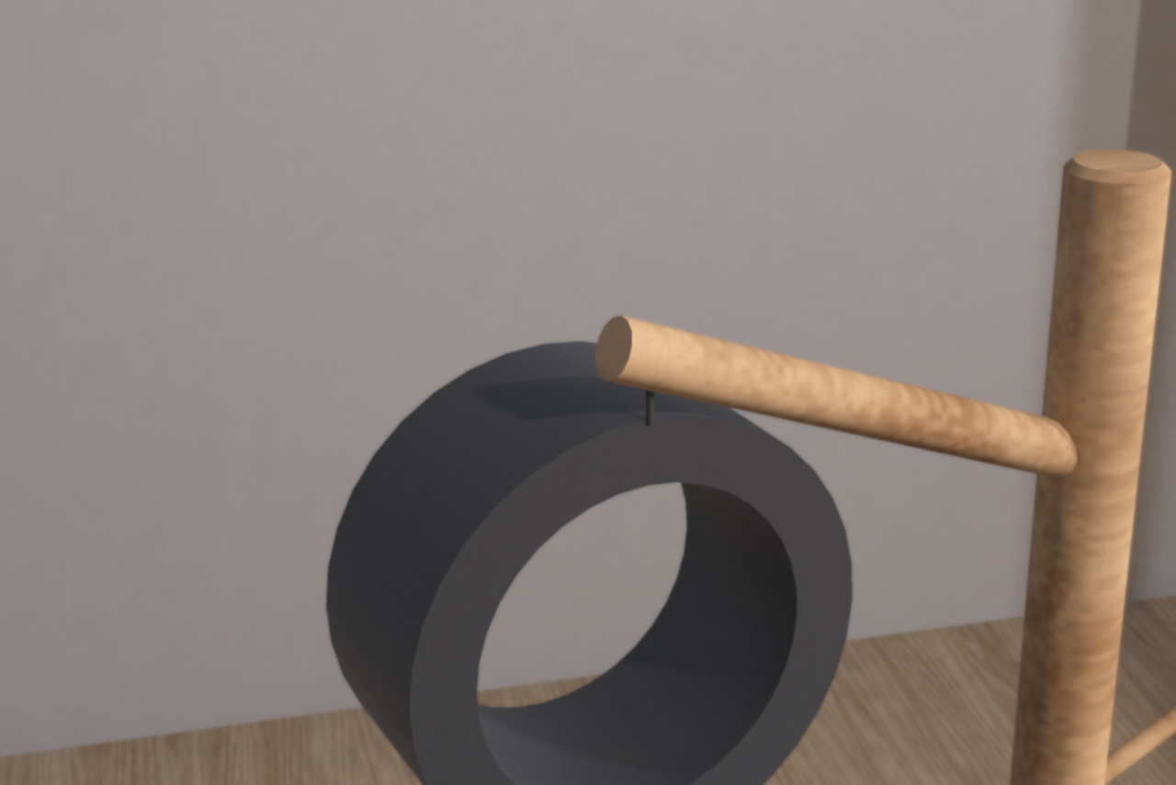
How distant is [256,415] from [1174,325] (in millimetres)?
1403

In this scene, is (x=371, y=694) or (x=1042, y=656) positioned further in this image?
(x=1042, y=656)

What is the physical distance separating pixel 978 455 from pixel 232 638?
2411 millimetres

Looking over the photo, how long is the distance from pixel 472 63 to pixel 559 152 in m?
0.17

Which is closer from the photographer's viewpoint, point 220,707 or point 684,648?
point 684,648

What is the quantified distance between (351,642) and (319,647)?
94.83 inches

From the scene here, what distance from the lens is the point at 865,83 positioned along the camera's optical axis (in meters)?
2.64

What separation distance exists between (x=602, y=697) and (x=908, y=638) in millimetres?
2608

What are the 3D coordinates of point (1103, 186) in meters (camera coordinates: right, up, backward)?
(0.109, 0.043, -0.398)

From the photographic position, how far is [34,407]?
2.52 metres

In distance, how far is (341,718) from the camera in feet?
9.14

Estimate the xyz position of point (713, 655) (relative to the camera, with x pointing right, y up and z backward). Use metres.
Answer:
(0.029, -0.061, -0.434)

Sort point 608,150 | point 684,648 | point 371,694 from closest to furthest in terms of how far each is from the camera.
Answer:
point 371,694 → point 684,648 → point 608,150

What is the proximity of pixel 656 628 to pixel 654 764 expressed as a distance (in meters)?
0.04

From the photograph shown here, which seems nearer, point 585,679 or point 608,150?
point 608,150

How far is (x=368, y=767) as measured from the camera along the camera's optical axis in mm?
2665

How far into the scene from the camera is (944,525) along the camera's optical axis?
294.4 centimetres

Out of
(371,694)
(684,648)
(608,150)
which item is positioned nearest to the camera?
(371,694)

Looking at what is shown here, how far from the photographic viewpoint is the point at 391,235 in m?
2.56

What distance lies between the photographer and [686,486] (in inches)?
17.36

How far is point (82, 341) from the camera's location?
250.7 centimetres

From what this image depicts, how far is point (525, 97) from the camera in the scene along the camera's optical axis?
8.298 ft

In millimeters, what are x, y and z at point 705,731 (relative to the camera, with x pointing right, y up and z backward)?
(26, -76, -422)
